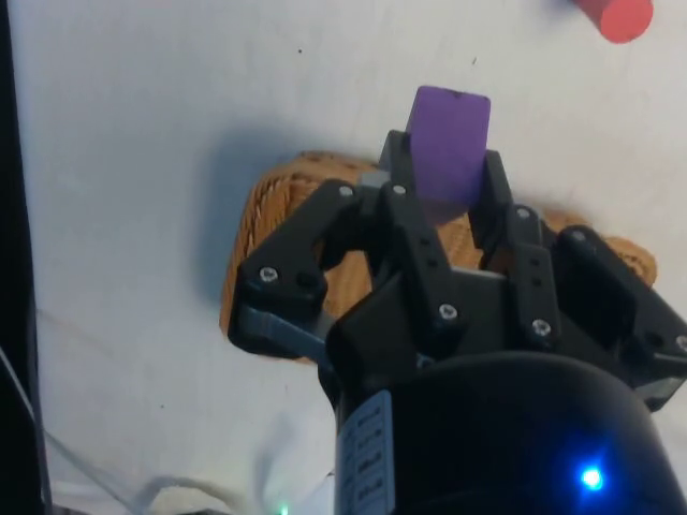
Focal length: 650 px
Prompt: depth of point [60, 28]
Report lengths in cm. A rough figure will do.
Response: Estimated at 42 centimetres.

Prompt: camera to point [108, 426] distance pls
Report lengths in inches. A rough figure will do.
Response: 27 inches, roughly.

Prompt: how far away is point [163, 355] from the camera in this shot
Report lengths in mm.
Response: Roughly 621 millimetres.

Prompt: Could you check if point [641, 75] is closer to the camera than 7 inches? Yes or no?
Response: no

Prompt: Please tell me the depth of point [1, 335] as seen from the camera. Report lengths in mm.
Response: 604 millimetres.

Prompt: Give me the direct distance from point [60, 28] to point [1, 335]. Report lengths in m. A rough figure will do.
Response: I get 0.31 metres.

